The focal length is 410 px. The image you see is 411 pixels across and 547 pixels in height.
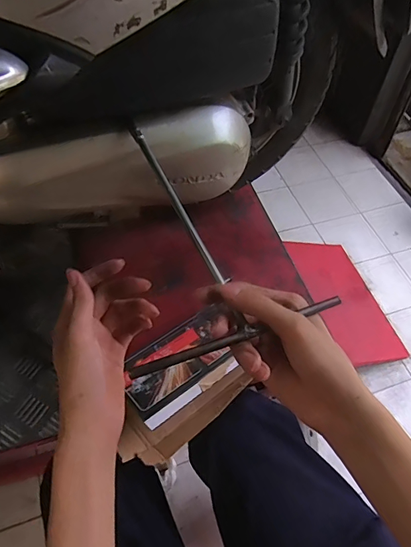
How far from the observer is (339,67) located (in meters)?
1.51

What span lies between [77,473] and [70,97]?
1.124 ft

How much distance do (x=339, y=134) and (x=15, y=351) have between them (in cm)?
162.2

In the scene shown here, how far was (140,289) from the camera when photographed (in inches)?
14.11

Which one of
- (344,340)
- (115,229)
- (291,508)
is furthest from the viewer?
(344,340)

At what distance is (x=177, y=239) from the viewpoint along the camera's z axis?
2.564 feet

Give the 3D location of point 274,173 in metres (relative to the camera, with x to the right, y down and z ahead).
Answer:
(0.273, -0.400, 1.615)

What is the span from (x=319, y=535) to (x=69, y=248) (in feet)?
1.92

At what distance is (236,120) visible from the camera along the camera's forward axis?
495 millimetres

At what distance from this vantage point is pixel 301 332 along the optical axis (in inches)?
11.13

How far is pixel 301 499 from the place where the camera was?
1.582 ft

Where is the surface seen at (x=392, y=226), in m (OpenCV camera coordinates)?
(0.691, -0.172, 1.498)

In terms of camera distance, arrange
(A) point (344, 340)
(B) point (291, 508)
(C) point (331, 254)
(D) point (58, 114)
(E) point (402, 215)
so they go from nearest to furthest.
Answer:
(D) point (58, 114) < (B) point (291, 508) < (A) point (344, 340) < (C) point (331, 254) < (E) point (402, 215)

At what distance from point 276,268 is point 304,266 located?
0.56 metres

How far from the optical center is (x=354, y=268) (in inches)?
53.47

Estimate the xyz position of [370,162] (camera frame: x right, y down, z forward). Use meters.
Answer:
(0.695, -0.467, 1.706)

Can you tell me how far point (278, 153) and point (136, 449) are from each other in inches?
21.19

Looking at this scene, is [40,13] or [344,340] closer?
[40,13]

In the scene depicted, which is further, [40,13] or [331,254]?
[331,254]

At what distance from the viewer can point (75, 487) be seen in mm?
289

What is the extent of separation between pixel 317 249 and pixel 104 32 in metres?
1.17

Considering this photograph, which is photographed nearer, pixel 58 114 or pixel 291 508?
pixel 58 114

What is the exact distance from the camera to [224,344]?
0.940 ft
